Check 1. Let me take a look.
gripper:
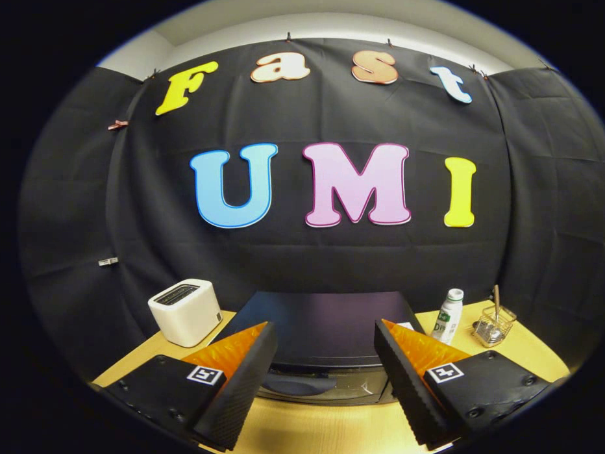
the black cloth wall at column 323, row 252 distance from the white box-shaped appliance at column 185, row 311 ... 0.476 metres
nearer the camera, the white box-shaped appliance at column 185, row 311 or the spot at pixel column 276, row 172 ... The white box-shaped appliance at column 185, row 311
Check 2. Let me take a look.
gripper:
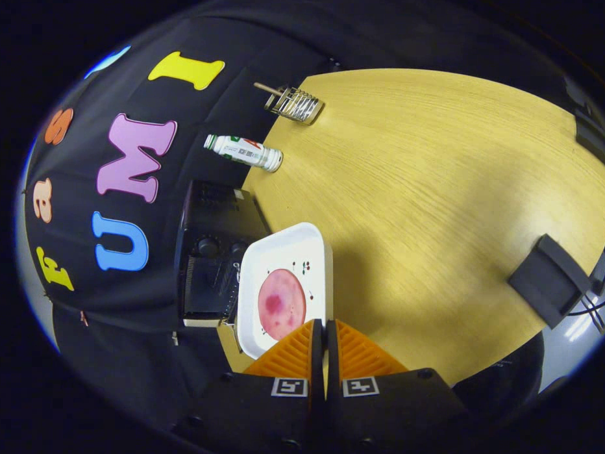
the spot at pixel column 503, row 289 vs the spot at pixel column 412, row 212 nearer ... The spot at pixel column 503, row 289
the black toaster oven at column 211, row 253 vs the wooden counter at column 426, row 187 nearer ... The wooden counter
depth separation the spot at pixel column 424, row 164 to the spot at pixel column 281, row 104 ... 0.174 metres
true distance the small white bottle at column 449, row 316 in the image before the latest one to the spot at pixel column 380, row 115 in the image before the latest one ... 0.767 metres
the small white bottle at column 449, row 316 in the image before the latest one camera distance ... 0.343 metres
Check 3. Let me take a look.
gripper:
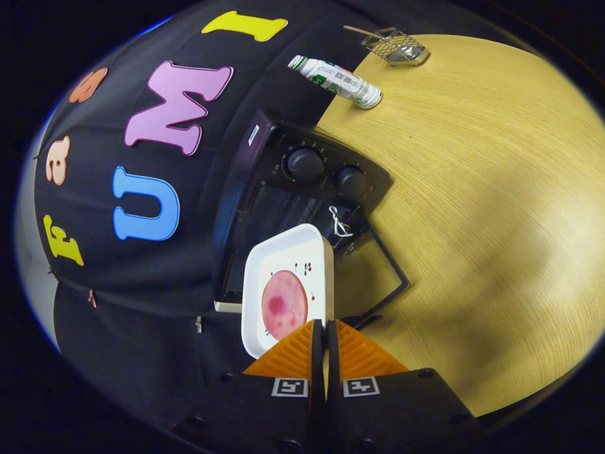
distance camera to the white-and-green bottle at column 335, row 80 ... 0.288 metres
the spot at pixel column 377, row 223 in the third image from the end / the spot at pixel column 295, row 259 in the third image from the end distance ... 0.310 metres
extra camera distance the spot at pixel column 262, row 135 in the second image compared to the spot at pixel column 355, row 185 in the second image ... 0.459 metres
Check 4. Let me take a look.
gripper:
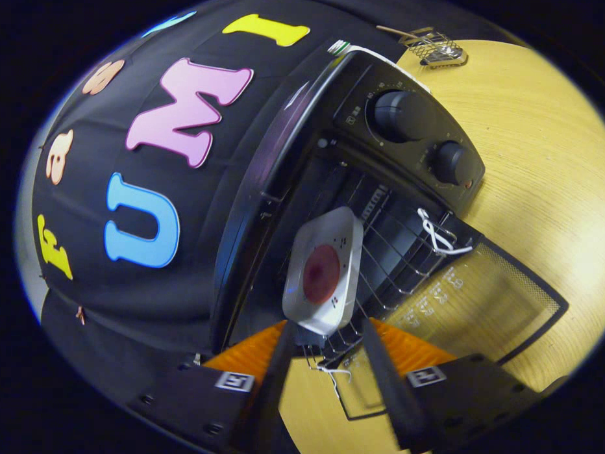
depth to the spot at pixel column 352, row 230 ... 0.206 metres
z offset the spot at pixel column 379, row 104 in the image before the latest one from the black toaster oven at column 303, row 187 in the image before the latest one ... 0.095 metres
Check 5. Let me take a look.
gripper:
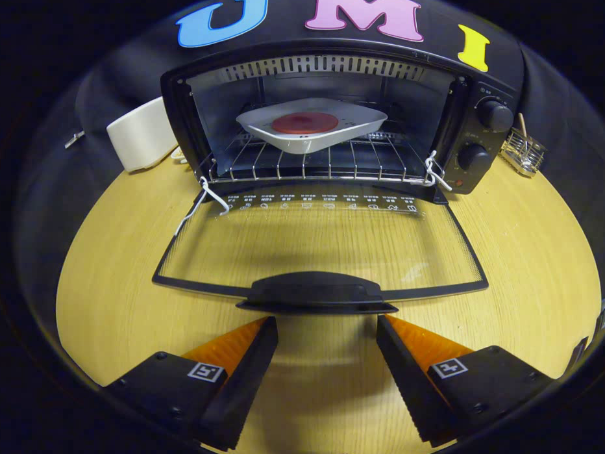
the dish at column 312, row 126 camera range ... 0.186 metres
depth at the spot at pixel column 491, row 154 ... 0.144 metres
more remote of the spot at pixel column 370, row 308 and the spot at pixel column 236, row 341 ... The spot at pixel column 370, row 308
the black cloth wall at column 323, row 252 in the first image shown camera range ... 0.704 metres
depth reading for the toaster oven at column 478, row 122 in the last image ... 0.119 metres
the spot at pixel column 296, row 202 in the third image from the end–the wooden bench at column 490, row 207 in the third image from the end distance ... 0.228 metres
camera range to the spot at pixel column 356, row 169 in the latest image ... 0.199 metres
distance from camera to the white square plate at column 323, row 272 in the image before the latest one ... 0.227 metres
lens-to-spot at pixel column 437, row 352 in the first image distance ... 0.074 metres
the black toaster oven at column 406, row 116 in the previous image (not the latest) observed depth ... 0.090 metres
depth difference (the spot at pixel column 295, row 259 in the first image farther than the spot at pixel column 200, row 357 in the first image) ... 0.627 metres
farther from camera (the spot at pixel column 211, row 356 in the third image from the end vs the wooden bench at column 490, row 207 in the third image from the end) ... The spot at pixel column 211, row 356 in the third image from the end
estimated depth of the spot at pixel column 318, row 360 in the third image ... 0.089 metres
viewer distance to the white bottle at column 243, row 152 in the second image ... 0.445 metres
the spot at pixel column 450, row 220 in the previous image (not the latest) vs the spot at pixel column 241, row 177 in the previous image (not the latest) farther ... The spot at pixel column 241, row 177 in the previous image (not the latest)
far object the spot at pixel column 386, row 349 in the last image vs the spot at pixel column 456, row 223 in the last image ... The spot at pixel column 456, row 223 in the last image
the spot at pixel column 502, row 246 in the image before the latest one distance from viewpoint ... 0.126 metres
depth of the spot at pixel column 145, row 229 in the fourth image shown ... 0.563 metres
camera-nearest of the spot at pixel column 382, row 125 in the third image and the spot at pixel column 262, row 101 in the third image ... The spot at pixel column 382, row 125 in the third image
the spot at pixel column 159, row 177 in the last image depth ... 0.302 metres
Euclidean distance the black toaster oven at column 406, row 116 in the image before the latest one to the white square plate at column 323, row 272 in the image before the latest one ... 0.190 metres
